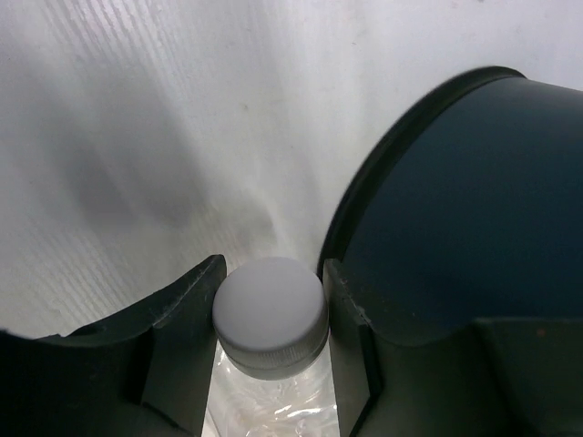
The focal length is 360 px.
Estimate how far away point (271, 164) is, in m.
0.159
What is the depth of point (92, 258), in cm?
13.2
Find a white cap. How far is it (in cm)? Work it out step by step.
Position in the image: (270, 307)
Edges: (255, 261), (287, 376)
Apparent span = sqrt((287 - 255)^2 + (376 - 261)^2) = 119 px
Physical span ≈ 4.2 cm
Distance = focal length * physical span / apparent span = 360 * 4.2 / 119 = 12.7 cm
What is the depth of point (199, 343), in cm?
10.6
